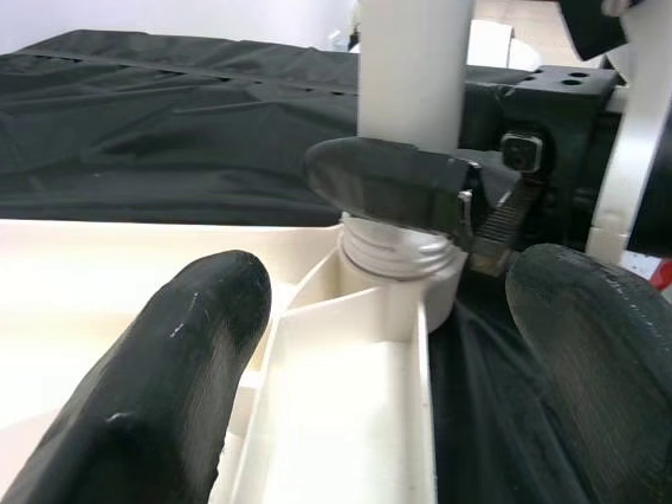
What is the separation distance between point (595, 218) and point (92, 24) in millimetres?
667

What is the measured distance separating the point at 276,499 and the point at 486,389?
3.61 inches

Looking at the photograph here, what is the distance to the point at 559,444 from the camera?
0.173m

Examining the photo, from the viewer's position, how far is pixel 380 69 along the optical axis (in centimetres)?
15.4

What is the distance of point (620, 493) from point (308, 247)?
16.9 cm

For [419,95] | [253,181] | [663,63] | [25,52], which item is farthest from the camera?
[25,52]

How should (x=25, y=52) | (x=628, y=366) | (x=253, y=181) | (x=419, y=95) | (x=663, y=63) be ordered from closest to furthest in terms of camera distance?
1. (x=628, y=366)
2. (x=663, y=63)
3. (x=419, y=95)
4. (x=253, y=181)
5. (x=25, y=52)

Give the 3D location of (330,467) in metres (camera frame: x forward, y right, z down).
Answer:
(0.160, -0.002, 0.072)

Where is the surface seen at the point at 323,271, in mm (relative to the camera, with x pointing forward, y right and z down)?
(202, -5, 8)

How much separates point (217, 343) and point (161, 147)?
1.106 ft

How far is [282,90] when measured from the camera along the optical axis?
0.485 m

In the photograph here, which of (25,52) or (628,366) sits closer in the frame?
(628,366)

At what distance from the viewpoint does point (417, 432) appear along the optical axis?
166mm

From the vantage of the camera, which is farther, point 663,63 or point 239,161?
point 239,161

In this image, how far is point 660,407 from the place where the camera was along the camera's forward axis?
0.057 meters

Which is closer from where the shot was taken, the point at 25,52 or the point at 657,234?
the point at 657,234

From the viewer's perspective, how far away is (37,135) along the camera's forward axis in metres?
0.386

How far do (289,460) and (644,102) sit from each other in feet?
0.491

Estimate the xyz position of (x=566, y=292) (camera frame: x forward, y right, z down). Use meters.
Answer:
(0.078, 0.038, 0.007)

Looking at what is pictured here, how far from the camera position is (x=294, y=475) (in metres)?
0.158

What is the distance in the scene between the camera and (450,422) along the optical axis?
18.0 cm

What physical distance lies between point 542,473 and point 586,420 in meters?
0.114

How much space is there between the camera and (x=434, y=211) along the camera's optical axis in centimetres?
14.3
